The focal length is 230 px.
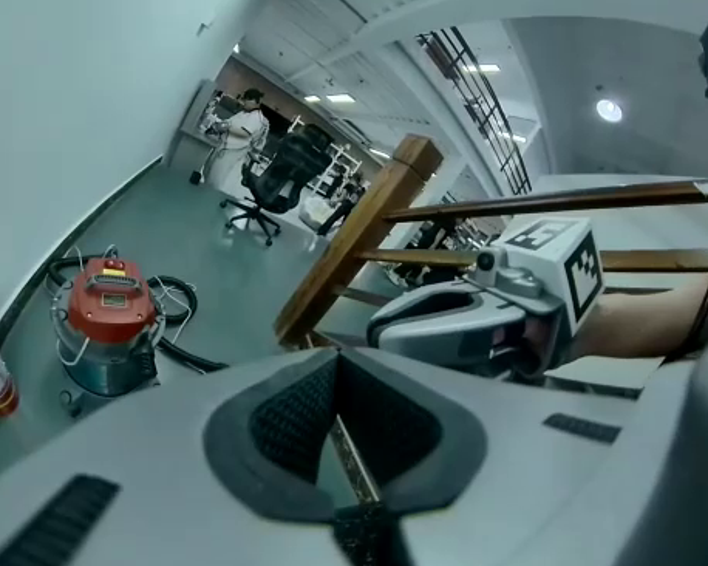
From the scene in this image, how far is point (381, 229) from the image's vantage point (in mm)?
1053

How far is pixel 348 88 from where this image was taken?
3.57 meters

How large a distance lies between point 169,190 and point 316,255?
5.515ft

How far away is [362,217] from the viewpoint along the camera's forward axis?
3.409ft

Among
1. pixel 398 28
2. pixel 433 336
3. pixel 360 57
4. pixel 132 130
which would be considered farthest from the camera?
pixel 360 57

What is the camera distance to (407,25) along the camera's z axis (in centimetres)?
124.5

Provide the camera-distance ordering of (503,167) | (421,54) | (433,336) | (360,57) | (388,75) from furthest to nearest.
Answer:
1. (503,167)
2. (360,57)
3. (388,75)
4. (421,54)
5. (433,336)

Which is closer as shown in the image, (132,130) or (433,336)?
(433,336)

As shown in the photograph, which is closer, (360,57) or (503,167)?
(360,57)

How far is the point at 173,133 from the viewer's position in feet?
5.43

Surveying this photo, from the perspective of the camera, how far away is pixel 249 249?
183.4 cm

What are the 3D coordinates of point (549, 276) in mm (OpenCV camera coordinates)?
(142, 1, 146)

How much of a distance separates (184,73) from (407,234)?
12.074 feet

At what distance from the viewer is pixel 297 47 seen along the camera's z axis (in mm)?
2730

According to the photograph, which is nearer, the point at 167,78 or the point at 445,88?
the point at 167,78

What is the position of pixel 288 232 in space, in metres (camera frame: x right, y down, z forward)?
(-0.786, -0.589, 2.656)

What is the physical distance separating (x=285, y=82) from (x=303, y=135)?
15.788 ft

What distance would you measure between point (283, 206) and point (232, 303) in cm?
105.1

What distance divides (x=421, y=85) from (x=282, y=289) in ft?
9.84

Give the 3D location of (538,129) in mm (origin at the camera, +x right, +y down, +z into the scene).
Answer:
(4465, -3342, 3946)

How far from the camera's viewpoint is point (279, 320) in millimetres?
1339

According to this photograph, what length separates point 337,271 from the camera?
43.96 inches

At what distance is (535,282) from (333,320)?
6.644ft
